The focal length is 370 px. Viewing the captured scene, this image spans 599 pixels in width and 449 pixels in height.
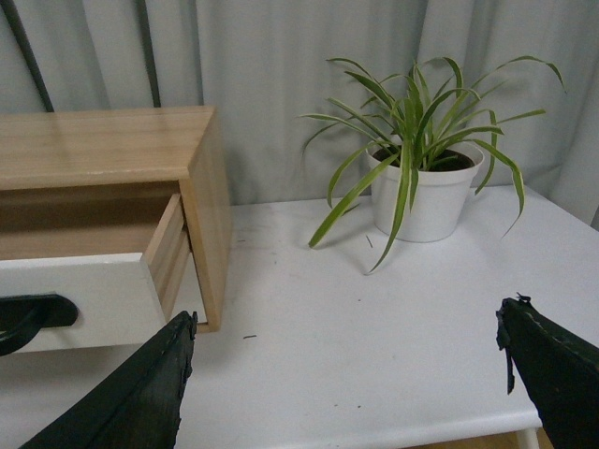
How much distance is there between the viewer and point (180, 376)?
89 millimetres

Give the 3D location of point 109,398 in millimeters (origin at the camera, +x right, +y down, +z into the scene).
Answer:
(-35, 31, 69)

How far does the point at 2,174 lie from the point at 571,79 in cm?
81.6

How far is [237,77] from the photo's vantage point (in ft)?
1.939

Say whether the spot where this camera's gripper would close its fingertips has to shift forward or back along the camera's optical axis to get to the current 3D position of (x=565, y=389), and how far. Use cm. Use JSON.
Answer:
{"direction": "back", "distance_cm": 2.3}

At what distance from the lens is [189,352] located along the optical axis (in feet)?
0.318

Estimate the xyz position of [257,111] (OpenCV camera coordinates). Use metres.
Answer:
(-0.071, -0.198, 0.627)

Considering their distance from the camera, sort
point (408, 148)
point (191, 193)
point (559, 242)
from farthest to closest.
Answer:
1. point (559, 242)
2. point (408, 148)
3. point (191, 193)

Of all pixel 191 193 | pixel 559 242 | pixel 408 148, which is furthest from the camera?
pixel 559 242

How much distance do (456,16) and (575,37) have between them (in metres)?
0.207

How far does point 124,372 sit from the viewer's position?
0.246 ft

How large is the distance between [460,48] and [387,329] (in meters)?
0.460

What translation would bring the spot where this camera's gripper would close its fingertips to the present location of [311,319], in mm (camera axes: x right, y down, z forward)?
(6, 90, 363)

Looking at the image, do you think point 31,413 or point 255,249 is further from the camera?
point 255,249

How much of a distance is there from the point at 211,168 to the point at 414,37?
15.47 inches

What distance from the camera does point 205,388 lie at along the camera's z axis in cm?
38.1

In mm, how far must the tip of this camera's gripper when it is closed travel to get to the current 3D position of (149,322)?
205

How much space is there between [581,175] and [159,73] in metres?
0.743

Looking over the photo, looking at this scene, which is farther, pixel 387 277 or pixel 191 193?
pixel 387 277

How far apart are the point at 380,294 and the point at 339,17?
418mm

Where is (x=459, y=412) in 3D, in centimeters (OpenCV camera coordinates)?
(15.2, 17.5, 35.2)

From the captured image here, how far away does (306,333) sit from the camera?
44.3 centimetres

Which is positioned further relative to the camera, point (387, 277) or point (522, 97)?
point (522, 97)

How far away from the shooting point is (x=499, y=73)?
0.611 meters

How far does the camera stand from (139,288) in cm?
24.8

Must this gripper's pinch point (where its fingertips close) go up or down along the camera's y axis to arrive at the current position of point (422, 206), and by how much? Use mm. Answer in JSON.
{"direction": "up", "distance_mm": 57}

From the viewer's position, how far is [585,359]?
2.86 inches
